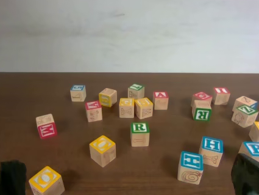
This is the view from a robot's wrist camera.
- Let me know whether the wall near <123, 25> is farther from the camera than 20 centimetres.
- Yes.
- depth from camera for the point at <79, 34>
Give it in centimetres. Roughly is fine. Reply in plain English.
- From where the picture was taken, the point at <79, 34> is about 57 centimetres away.
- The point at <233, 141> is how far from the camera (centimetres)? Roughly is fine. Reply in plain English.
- From the lens, the point at <233, 141> is about 36 centimetres away.
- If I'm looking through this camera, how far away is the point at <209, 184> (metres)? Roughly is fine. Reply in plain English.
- In this image, the depth of the point at <209, 184> is roughly 0.28 metres.
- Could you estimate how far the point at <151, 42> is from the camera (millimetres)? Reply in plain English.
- The point at <151, 42> sits 580 millimetres from the camera.
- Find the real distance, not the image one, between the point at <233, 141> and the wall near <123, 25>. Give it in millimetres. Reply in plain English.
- The point at <233, 141> and the wall near <123, 25> are 400 millimetres apart.
